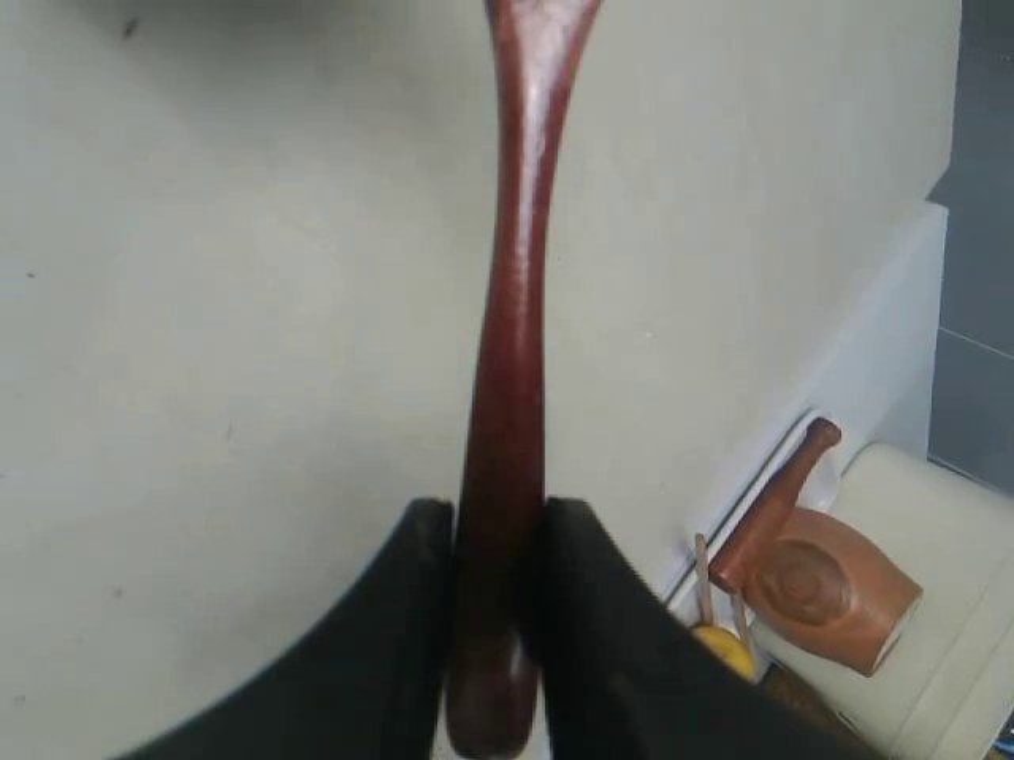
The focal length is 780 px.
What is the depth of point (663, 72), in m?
0.313
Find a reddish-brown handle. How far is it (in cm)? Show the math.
Pixel: (734, 562)
Endpoints: (720, 585), (830, 423)
Span in pixels = √((830 - 720)² + (585 - 423)²) = 196 px
Physical span ≈ 14.3 cm
Depth = focal length · physical span / span in pixels = 780 · 14.3 / 196 = 56.9 cm
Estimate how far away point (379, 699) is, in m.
0.067
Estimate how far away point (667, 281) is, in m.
0.384
